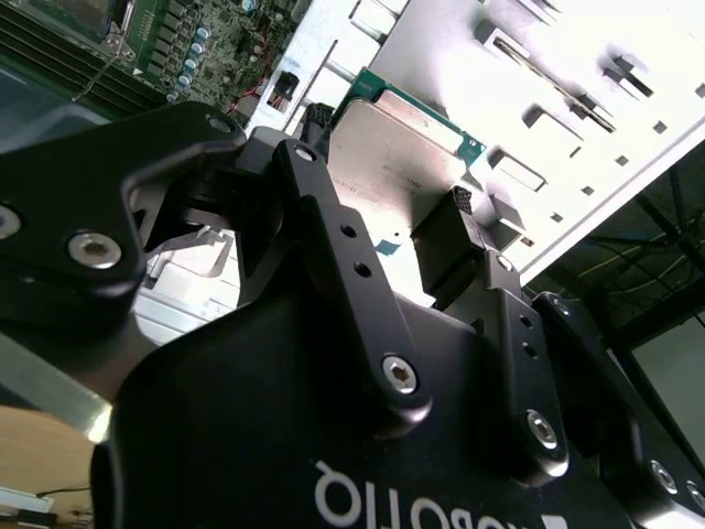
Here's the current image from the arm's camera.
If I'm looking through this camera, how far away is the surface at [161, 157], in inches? 3.4 inches
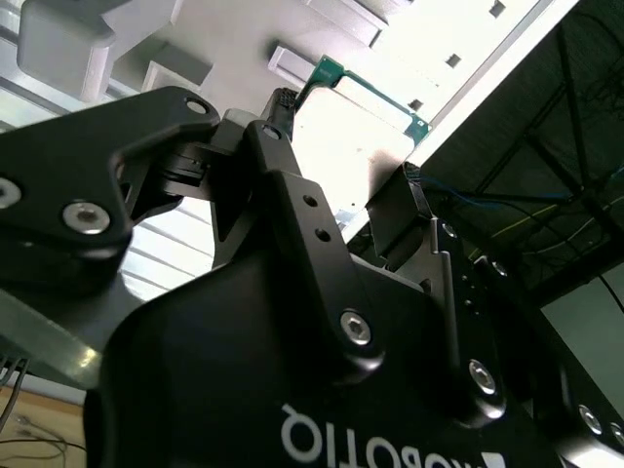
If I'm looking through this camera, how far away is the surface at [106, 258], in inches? 2.5 inches
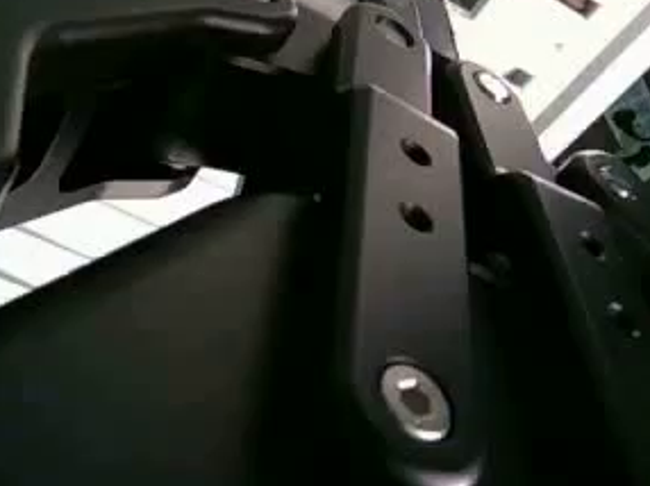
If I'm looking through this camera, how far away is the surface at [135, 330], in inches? 2.9 inches
